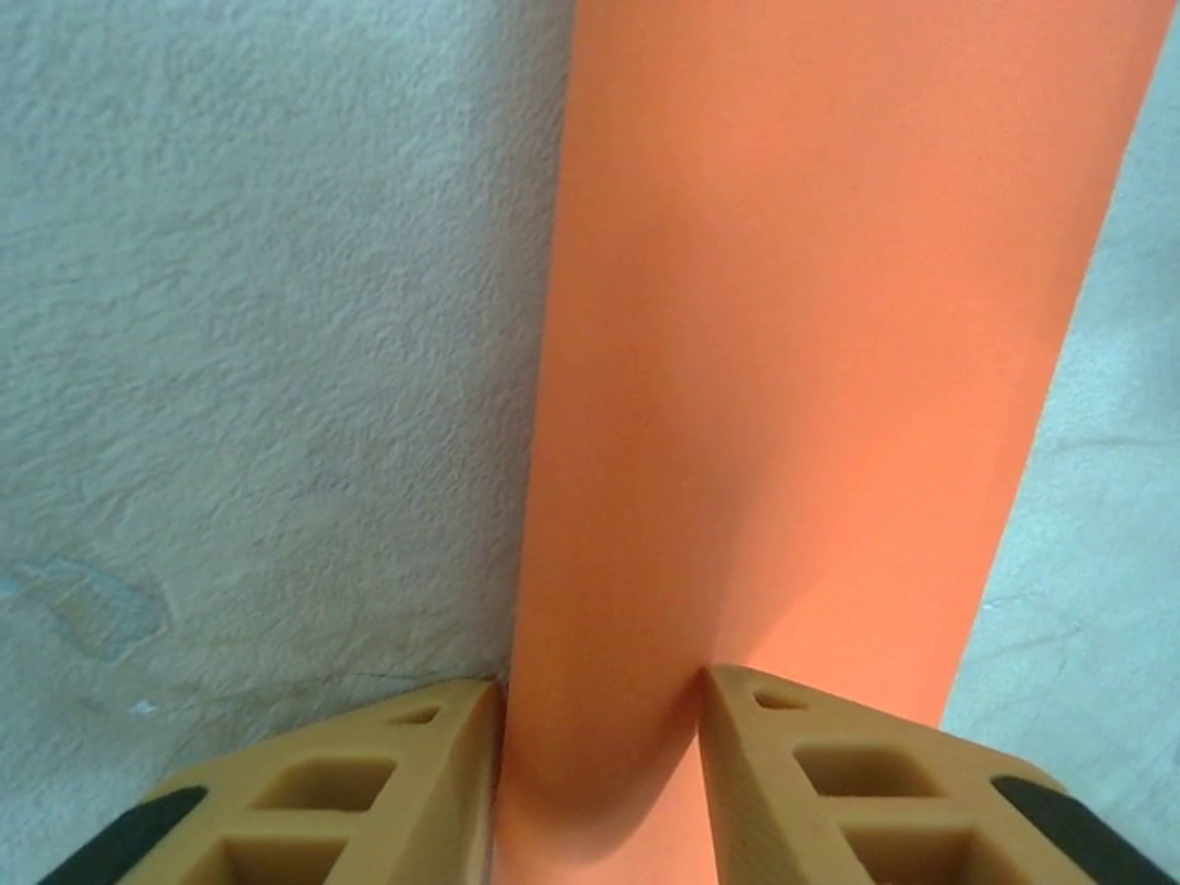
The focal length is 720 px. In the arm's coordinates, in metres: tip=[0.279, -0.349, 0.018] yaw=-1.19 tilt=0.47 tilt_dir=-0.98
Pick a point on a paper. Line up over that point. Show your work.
Paper: at (812, 332)
Where the gripper would land: (588, 700)
Error right in the picture ≈ 0.029 m
Error up in the picture ≈ 0.046 m
Picture right, in the arm's axes = (cos(yaw), sin(yaw)) = (cos(-1.19), sin(-1.19)) = (0.372, -0.928)
Picture up, in the arm's axes = (-sin(yaw), cos(yaw)) = (0.928, 0.372)
Move = error right * picture right + error up * picture up = 0.029 * (0.372, -0.928) + 0.046 * (0.928, 0.372) = (0.053, -0.010) m
Goal = tip + move = (0.279, -0.349) + (0.053, -0.010) = (0.332, -0.359) m
Length of the move = sqrt(0.053^2 + (-0.010)^2) = 0.054 m
Lined up before moving (within 0.02 m)? 0.054 >= 0.02, so no
